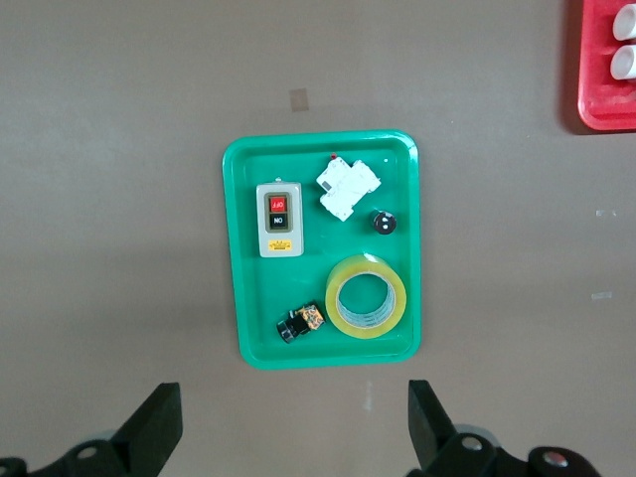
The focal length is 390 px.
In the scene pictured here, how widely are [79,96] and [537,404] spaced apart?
0.829 m

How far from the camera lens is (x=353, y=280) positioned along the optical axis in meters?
0.576

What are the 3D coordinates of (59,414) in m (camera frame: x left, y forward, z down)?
(0.414, 0.603, 0.272)

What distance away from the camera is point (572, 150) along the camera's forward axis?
0.551 meters

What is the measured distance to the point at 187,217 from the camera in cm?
55.5

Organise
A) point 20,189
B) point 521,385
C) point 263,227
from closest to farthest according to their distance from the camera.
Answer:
point 263,227
point 20,189
point 521,385

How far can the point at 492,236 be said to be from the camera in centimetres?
57.0

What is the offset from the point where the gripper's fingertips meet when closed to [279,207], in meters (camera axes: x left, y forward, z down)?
(0.044, 0.342, -0.109)

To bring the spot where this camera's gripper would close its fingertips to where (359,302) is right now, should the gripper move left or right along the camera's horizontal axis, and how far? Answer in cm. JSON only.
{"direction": "right", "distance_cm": 6.8}

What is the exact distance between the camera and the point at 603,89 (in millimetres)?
531

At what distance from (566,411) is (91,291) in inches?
30.34

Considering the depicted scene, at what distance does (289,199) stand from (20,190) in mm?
390

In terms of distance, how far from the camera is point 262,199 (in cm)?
50.4

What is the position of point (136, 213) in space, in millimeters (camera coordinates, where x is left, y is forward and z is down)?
(266, 553, -43)

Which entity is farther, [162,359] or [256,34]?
[162,359]

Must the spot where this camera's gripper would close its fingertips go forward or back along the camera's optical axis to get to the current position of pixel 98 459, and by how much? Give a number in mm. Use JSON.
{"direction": "back", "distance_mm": 65}

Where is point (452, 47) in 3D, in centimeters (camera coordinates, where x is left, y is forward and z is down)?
(-18.0, 52.4, -26.8)

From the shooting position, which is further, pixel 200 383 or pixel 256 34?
pixel 200 383

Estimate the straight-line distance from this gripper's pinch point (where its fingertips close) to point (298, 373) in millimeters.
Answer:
459

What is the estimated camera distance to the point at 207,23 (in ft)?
1.682

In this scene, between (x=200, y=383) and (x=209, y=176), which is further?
(x=200, y=383)

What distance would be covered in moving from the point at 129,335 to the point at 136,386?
8.4cm

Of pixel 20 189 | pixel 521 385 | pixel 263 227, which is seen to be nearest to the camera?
pixel 263 227

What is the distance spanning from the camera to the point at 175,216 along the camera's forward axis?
55.5cm

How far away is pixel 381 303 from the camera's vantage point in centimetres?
58.2

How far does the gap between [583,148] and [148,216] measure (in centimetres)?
63.6

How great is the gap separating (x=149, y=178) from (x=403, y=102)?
0.374m
